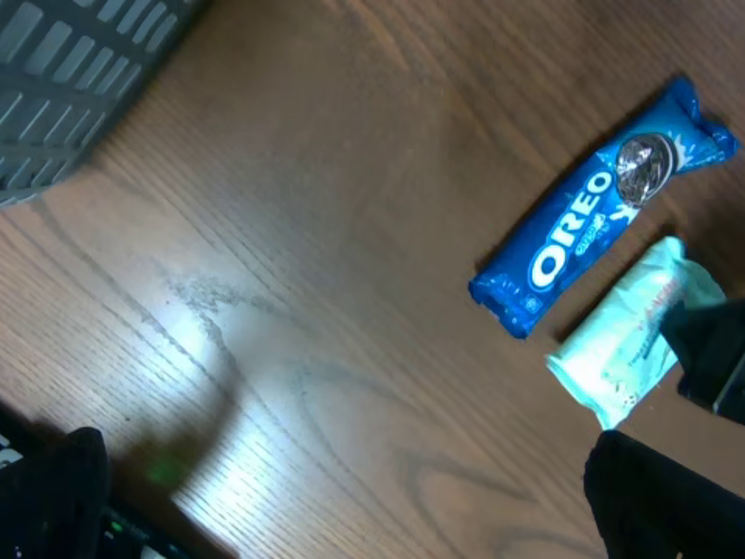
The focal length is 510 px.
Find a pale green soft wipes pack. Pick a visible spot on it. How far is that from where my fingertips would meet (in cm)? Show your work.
Where the fingertips would meet: at (338, 458), depth: about 9.5 cm
Pale green soft wipes pack: at (613, 359), depth: about 34.8 cm
Forward = object depth - fingertip depth = 34.8 - 9.5 = 25.3 cm
Right of the fingertips: about 18.9 cm
Down from the fingertips: about 2.1 cm
Distance = sqrt(forward^2 + right^2 + down^2) = sqrt(25.3^2 + 18.9^2 + 2.1^2) = 31.6 cm
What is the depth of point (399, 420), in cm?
38.6
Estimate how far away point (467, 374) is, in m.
0.379
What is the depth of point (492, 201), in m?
0.358
